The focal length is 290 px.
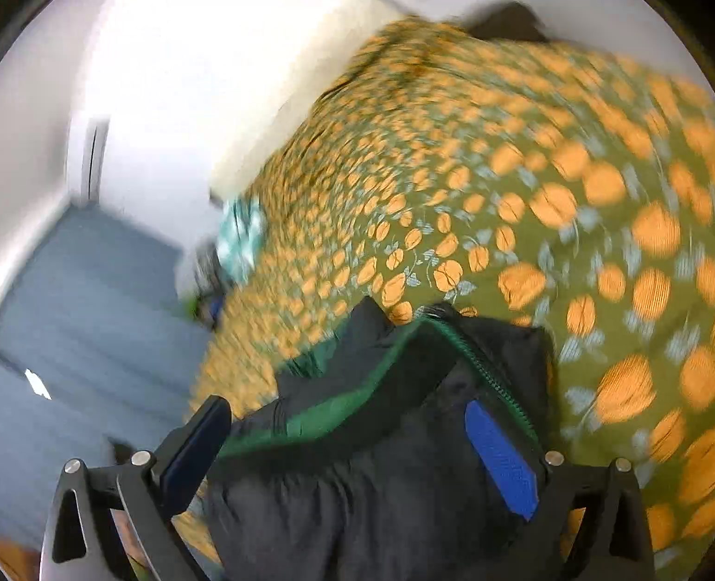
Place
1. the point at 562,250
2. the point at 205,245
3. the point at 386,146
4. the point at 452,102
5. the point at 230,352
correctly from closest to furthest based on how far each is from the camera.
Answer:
the point at 562,250 < the point at 452,102 < the point at 386,146 < the point at 230,352 < the point at 205,245

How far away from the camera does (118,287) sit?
157.1cm

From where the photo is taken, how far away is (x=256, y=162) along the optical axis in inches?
57.15

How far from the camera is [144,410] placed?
136.0cm

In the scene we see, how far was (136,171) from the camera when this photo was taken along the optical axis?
5.099 ft

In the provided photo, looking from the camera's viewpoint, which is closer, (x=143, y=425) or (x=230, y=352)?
(x=230, y=352)

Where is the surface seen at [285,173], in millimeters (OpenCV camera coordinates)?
(-353, -588, 1306)

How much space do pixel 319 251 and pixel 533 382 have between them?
0.621 metres

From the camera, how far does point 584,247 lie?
0.188 meters

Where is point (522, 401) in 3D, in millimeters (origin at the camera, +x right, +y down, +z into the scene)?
(111, 71, 156)

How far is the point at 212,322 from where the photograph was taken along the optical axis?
1.957 m

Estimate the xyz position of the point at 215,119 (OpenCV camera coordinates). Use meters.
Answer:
(-0.856, -1.078, 1.373)

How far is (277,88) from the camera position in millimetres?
1167

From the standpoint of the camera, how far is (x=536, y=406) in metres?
0.152

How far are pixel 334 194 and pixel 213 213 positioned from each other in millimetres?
1489

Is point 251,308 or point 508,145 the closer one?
point 508,145

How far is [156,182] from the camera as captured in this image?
65.25 inches

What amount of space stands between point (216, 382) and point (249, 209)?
0.966 metres

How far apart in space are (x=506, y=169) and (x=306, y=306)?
0.459m

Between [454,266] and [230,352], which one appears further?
[230,352]

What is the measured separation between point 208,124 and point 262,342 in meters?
1.524

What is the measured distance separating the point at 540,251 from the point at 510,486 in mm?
230

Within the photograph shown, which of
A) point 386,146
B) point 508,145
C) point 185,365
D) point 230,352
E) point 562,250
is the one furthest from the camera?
point 185,365
